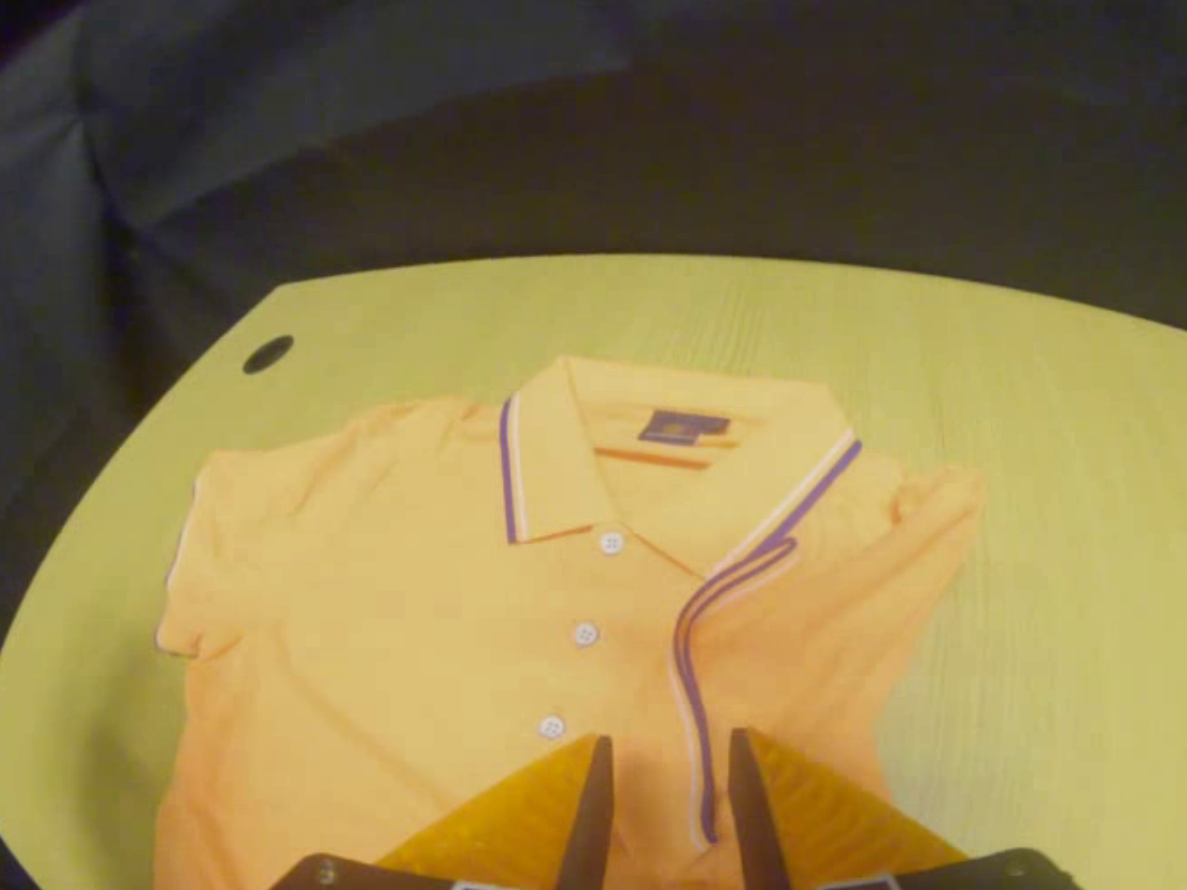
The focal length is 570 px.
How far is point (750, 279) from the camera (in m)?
0.40
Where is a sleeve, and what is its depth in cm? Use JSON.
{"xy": [277, 496], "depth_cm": 27.2}
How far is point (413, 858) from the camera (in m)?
0.08
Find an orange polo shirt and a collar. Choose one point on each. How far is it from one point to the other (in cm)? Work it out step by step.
Orange polo shirt: pixel (627, 559), depth ≈ 23.7 cm
Collar: pixel (745, 502), depth ≈ 25.2 cm
Gap in the image plane ≈ 5.8 cm
Depth gap = 25.2 − 23.7 = 1.5 cm
Straight-line distance = √(gap in the image plane² + depth gap²) = √(5.8² + 1.5²) = 6.0 cm
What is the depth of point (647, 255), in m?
0.43
